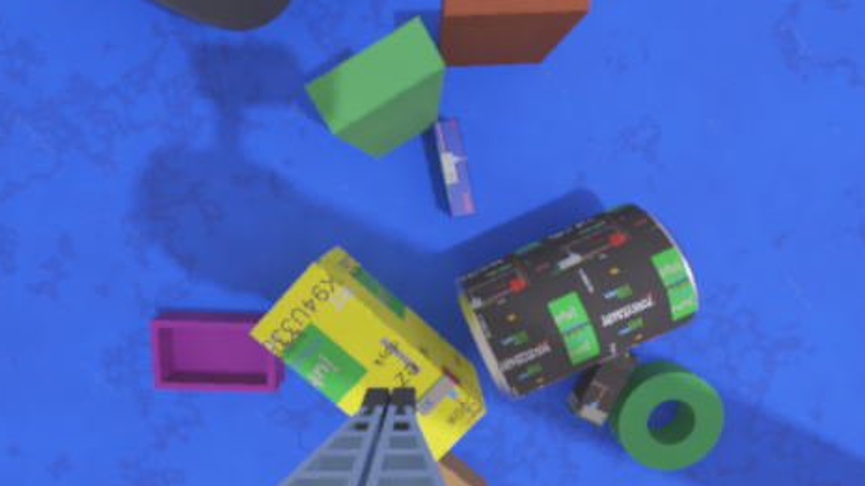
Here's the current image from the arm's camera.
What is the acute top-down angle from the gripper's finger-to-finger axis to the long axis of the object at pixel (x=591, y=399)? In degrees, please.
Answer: About 64 degrees.
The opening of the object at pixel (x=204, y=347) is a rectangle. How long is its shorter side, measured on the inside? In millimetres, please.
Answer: About 35 mm.
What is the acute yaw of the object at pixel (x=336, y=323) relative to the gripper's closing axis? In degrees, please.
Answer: About 44 degrees.
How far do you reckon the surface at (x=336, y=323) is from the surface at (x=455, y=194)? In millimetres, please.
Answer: About 95 mm.
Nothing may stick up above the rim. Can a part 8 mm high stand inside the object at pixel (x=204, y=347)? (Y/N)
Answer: Y.
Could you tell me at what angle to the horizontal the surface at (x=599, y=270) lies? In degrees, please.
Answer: About 32 degrees.
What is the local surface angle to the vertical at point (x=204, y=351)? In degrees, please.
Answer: About 90 degrees.
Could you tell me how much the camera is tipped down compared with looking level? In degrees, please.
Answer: About 82 degrees.
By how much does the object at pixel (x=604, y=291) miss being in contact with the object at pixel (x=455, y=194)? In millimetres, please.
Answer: About 29 mm.
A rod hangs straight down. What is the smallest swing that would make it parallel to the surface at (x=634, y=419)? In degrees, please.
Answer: About 90 degrees.
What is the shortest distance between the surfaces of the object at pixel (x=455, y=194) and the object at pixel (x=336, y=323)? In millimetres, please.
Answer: About 62 mm.
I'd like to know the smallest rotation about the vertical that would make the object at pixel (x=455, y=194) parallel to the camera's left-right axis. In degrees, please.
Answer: About 78 degrees.
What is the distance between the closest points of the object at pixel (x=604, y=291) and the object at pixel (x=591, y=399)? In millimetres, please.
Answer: About 15 mm.
